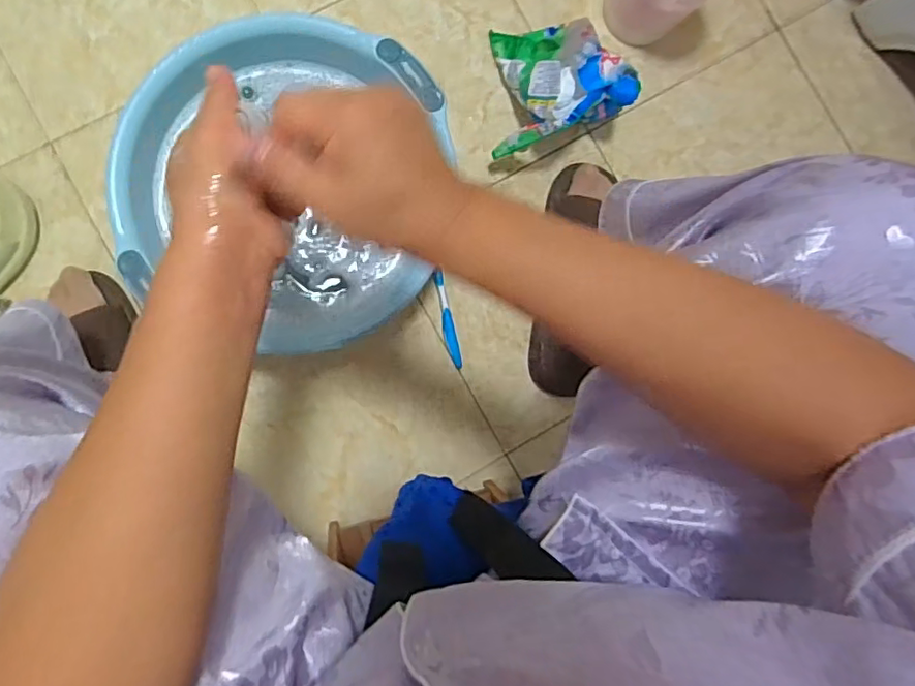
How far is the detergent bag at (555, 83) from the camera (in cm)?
74.4
